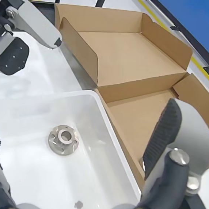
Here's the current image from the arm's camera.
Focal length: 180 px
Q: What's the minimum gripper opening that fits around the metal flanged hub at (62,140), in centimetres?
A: 5.1 centimetres
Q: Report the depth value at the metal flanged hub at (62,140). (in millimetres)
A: 317 millimetres
